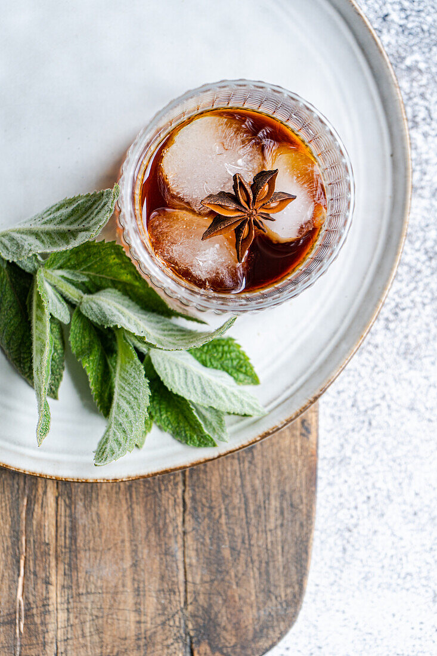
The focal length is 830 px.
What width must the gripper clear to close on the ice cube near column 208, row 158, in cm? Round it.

4 cm

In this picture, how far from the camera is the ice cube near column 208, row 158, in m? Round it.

0.31 m

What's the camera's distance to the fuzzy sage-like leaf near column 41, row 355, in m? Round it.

0.29 m

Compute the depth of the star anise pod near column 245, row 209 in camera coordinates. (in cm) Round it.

31 cm

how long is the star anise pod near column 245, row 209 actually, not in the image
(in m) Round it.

0.04 m

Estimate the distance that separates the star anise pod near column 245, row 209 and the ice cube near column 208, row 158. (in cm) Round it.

2 cm

